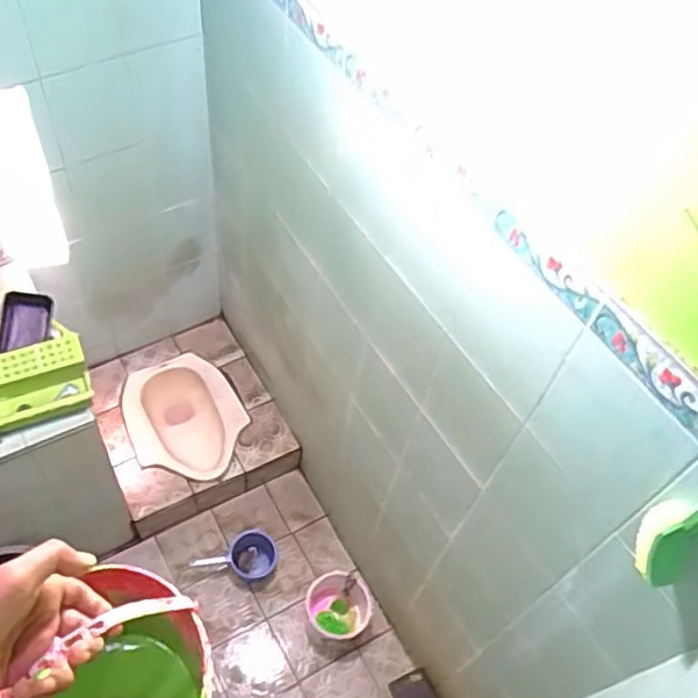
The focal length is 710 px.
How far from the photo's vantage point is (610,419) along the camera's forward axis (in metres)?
1.028

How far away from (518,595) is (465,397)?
42.9 cm

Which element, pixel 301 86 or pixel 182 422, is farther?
pixel 182 422

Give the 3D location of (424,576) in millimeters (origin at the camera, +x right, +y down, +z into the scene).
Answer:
(196, 606, 1901)

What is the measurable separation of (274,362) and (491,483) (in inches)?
46.32

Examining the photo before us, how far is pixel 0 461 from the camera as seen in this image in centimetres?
162.4

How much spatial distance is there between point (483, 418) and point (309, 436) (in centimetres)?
115.2

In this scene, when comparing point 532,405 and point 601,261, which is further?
point 532,405

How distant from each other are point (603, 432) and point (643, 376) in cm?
14.9

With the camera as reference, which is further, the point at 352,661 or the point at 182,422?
the point at 182,422

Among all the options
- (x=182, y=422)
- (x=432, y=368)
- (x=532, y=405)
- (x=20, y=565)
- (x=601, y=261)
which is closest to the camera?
(x=20, y=565)

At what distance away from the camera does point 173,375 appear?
2.591 meters

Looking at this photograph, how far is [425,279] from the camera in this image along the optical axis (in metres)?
1.376

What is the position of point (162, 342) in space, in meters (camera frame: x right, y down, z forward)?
(-0.725, -0.027, 2.676)

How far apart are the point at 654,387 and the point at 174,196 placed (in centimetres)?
163.6

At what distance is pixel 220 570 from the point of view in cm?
228.1

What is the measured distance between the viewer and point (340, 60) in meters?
1.673

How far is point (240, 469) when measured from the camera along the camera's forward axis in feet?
7.711

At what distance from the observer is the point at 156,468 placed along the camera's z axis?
7.677 feet

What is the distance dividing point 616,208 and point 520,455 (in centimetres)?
48.0

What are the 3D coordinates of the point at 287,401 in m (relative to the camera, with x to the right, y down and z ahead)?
(-0.219, 0.184, 2.469)

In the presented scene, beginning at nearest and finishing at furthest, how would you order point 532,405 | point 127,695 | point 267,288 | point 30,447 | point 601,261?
1. point 127,695
2. point 601,261
3. point 532,405
4. point 30,447
5. point 267,288

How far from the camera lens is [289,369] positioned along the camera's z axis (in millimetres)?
2341
